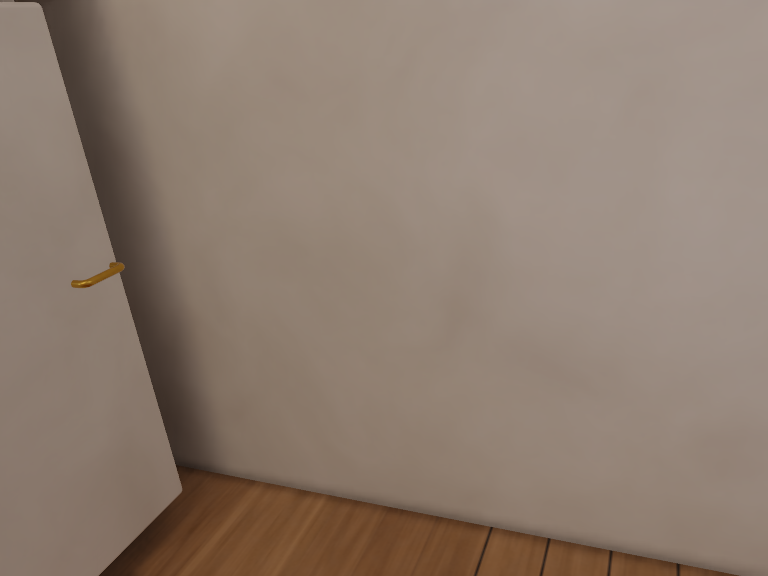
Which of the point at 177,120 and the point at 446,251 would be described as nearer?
the point at 446,251

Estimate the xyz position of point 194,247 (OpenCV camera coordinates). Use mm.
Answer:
(-478, -102, 1592)

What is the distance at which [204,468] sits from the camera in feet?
6.303

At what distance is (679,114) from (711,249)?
0.247 m

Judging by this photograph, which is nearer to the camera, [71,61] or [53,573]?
[53,573]

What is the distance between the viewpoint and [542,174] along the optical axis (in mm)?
1187

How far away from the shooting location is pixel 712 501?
1313 mm

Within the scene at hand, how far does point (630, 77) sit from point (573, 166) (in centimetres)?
17.6

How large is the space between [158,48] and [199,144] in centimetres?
22.2

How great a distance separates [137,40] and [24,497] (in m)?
0.998

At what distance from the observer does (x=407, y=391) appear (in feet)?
4.950

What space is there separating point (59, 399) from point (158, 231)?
49.3 cm

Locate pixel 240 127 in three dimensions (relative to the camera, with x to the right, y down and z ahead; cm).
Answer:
(-31.9, -35.7, 140.3)

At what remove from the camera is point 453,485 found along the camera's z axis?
5.141 ft

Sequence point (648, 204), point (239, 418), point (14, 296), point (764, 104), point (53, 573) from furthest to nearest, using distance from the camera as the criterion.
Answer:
1. point (239, 418)
2. point (53, 573)
3. point (14, 296)
4. point (648, 204)
5. point (764, 104)

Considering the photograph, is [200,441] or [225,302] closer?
[225,302]

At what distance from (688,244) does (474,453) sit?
685 millimetres

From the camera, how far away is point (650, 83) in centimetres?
106.0

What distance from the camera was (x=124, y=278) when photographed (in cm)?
173.3

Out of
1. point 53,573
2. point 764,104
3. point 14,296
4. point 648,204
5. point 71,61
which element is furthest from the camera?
point 71,61

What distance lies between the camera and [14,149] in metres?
1.200

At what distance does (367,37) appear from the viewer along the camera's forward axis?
1215 millimetres

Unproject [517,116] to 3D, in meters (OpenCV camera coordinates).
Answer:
(0.246, -0.316, 1.164)
